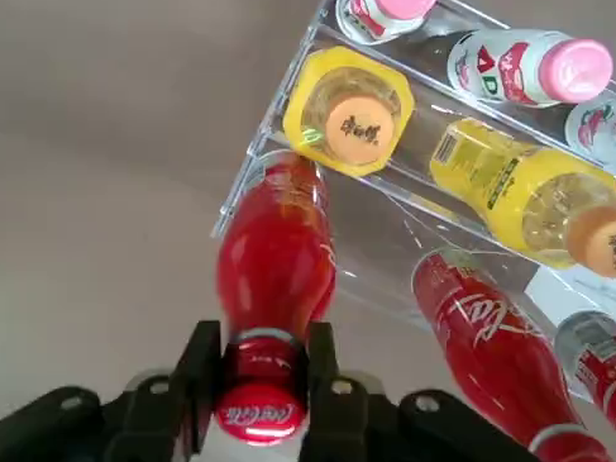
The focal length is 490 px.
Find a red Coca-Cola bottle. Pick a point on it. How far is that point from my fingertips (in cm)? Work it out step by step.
Where the fingertips would meet: pixel (265, 347), depth ≈ 15.6 cm
Red Coca-Cola bottle: pixel (505, 365), depth ≈ 23.1 cm
Ahead = object depth - fingertip depth = 23.1 - 15.6 = 7.5 cm
Right of the fingertips ≈ 10.9 cm
Down from the fingertips ≈ 3.3 cm
Distance = sqrt(ahead^2 + right^2 + down^2) = sqrt(7.5^2 + 10.9^2 + 3.3^2) = 13.6 cm
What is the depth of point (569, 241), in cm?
23.6
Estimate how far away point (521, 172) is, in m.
0.27
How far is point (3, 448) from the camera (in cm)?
8.9
